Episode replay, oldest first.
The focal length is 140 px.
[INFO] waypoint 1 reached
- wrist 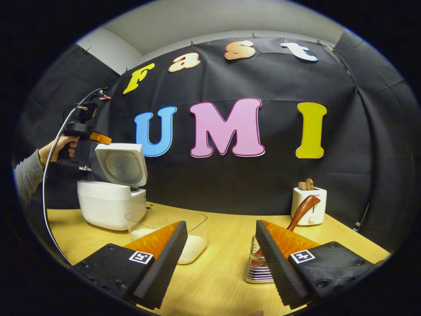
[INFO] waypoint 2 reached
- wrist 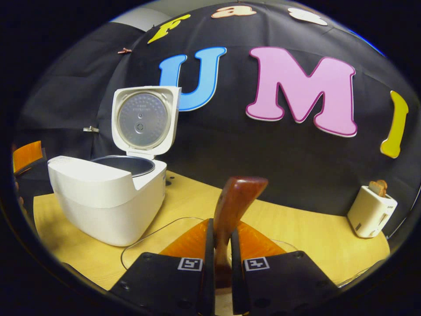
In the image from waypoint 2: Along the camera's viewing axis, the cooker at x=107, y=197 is 7 inches out.
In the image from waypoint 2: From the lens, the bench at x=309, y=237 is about 11 inches away.
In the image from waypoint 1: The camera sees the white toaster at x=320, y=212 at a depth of 15 inches.
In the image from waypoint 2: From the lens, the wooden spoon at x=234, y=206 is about 4 inches away.
